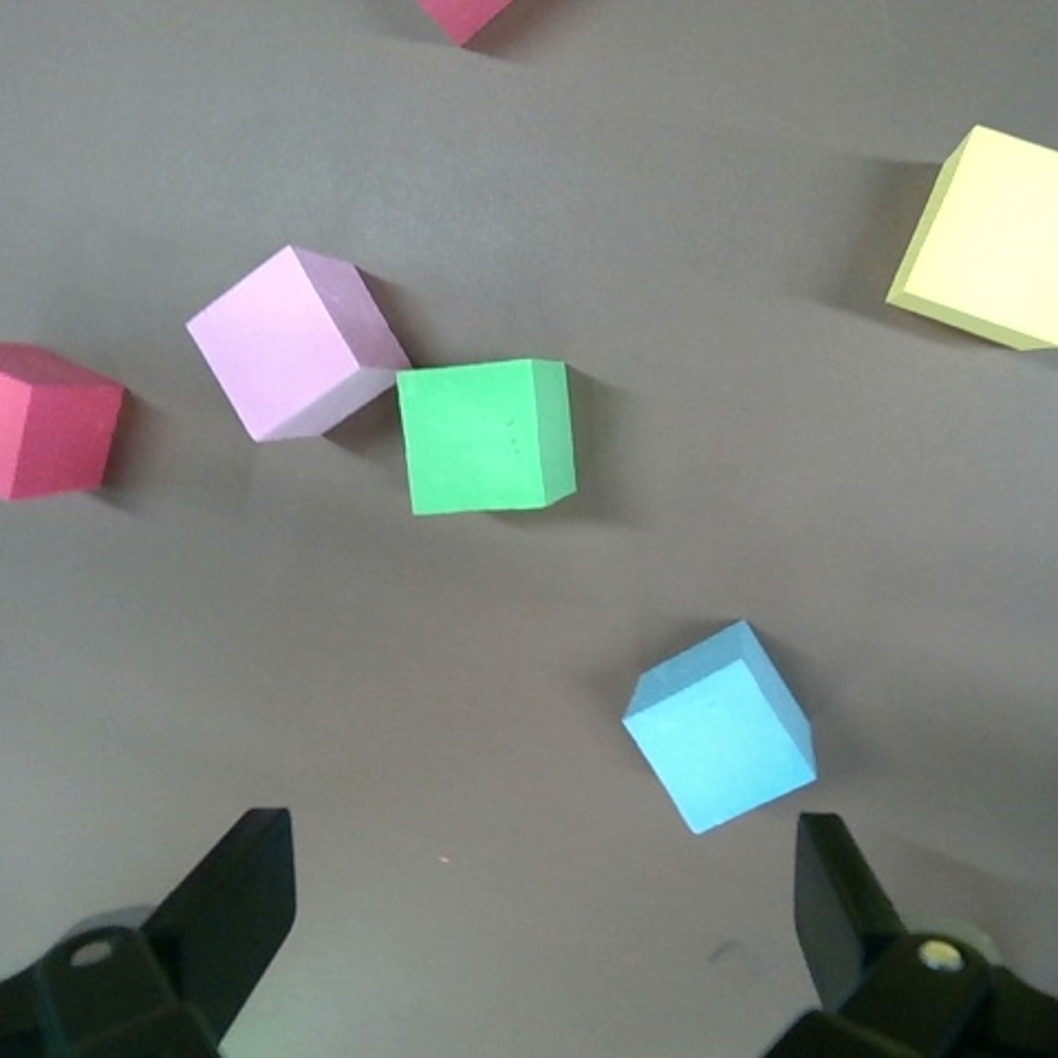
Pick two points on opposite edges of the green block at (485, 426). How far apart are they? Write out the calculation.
Physical span ≈ 6.0 cm
Edge pixels: (481, 365), (492, 510)
Span in the image = √((492 - 481)² + (510 - 365)²) = 145 px
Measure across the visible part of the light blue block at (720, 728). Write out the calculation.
Physical span ≈ 7.5 cm
Edge pixels: (676, 657), (765, 801)
Span in the image = √((765 - 676)² + (801 - 657)²) = 169 px
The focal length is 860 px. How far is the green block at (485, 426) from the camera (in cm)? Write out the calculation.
Distance = focal length × physical span / span in the image = 860 × 6.0 / 145 = 35.6 cm
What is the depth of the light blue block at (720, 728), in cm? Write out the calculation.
Distance = focal length × physical span / span in the image = 860 × 7.5 / 169 = 38.2 cm
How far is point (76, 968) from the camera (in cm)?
10.1
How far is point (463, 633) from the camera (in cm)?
44.2
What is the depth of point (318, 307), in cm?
36.1
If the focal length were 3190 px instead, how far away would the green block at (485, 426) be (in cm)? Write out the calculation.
Distance = focal length × physical span / span in the image = 3190 × 6.0 / 145 = 132.0 cm
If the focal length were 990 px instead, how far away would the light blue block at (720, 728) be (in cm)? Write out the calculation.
Distance = focal length × physical span / span in the image = 990 × 7.5 / 169 = 43.9 cm
